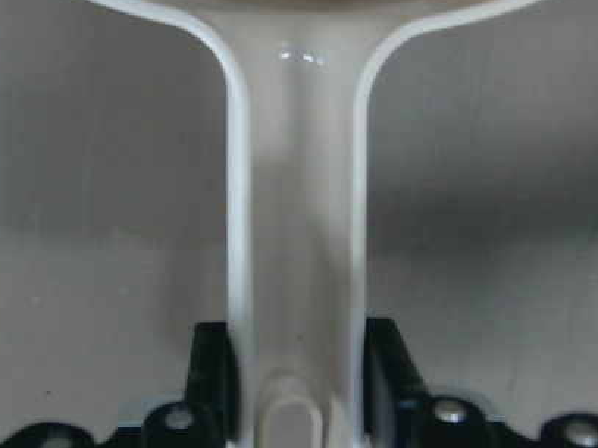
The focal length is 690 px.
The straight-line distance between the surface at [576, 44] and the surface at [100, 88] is 5.9 in.
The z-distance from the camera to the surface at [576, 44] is 8.8 in.
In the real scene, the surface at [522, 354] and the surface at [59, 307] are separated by 6.2 in, point to point.
